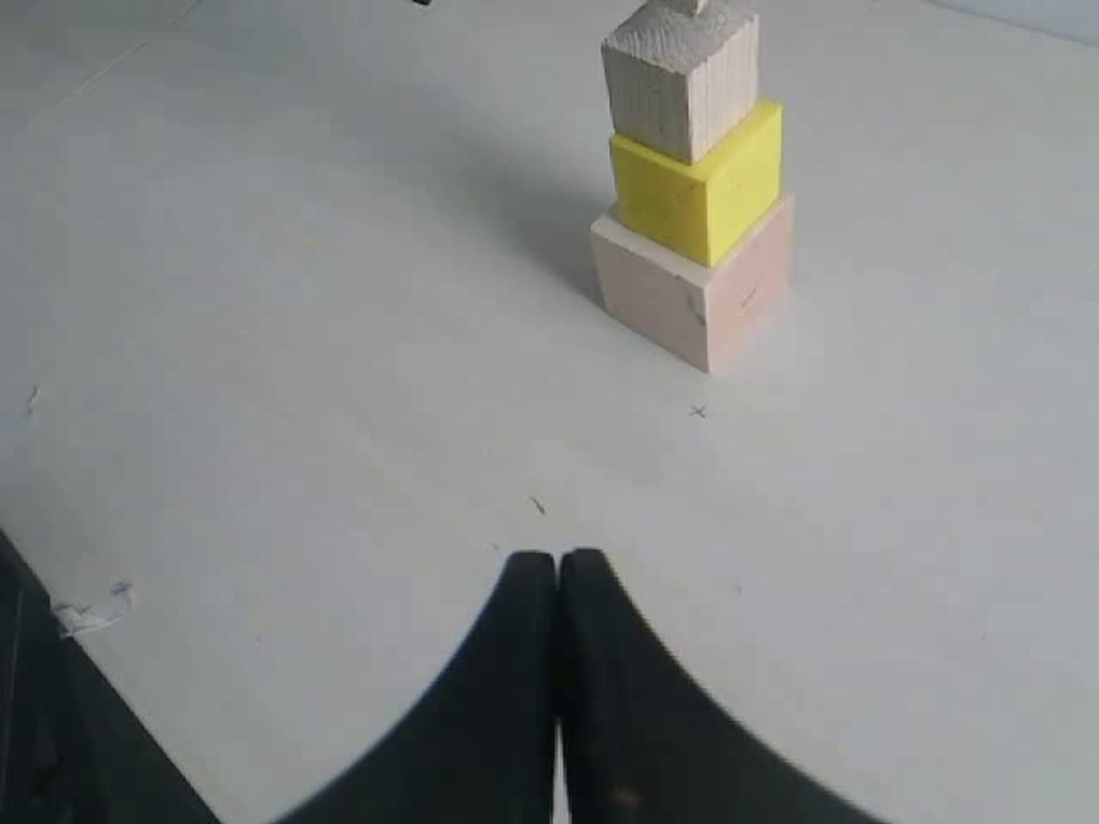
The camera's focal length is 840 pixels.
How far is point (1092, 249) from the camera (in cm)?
49.7
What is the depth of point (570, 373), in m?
0.523
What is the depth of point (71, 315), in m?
0.638
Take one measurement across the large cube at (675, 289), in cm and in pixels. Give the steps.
True span: about 11.1 cm
Edge pixels: (601, 296), (787, 279)
Span in pixels = sqrt((787 - 601)^2 + (296 - 279)^2) = 187 px
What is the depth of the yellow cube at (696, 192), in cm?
42.7
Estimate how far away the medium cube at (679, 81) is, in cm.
37.8
